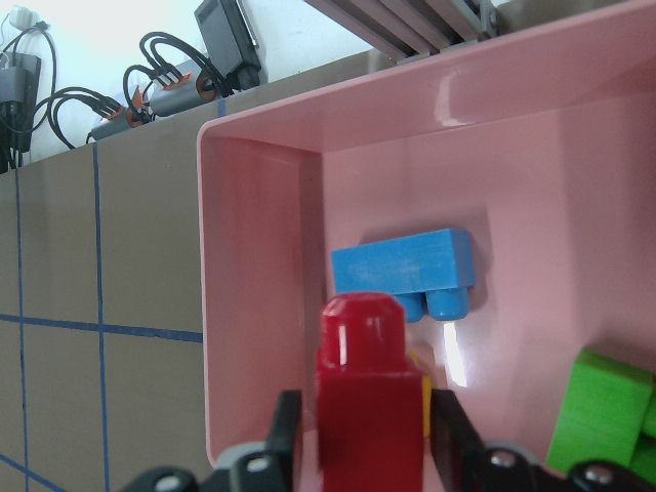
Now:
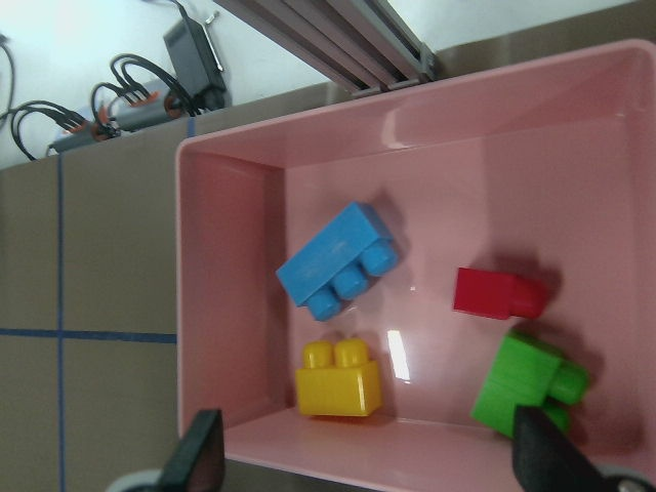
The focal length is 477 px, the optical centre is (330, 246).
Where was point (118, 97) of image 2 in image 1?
[151, 81]
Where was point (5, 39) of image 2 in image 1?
[46, 25]
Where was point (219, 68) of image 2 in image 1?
[254, 43]
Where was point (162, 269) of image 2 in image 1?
[196, 263]
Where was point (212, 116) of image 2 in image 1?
[244, 95]
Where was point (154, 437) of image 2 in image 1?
[192, 439]
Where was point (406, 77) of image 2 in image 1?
[462, 38]
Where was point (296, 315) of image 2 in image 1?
hidden
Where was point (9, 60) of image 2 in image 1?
[50, 47]
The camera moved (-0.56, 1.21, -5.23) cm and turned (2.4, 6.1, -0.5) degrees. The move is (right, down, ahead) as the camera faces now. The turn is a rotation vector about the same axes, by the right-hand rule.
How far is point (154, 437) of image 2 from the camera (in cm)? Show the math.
Match in image 1: (192, 439)
Lens distortion: small
Without the rotation = (192, 439) rotated by (-2.4, -6.1, 0.5) degrees = (130, 469)
Shift in y = 469 - 437 = 32 px
Pixels from centre = 469 - 246 = 223 px
Depth = (focal length · move down - pixels from centre · move ahead) / shift = (477 · 1.21 - 223 · (-5.23)) / 32 = (577.17 - (-1166.29)) / 32 = 1743.46 / 32 = 54.5 cm
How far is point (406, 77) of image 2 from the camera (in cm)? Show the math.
Match in image 1: (462, 38)
Lens distortion: small
Without the rotation = (462, 38) rotated by (-2.4, -6.1, 0.5) degrees = (409, 67)
Shift in y = 67 - 77 = -10 px
Pixels from centre = 67 - 246 = -179 px
Depth = (focal length · move down - pixels from centre · move ahead) / shift = (477 · 1.21 - (-179) · (-5.23)) / (-10) = (577.17 - 936.17) / (-10) = -359 / (-10) = 35.9 cm
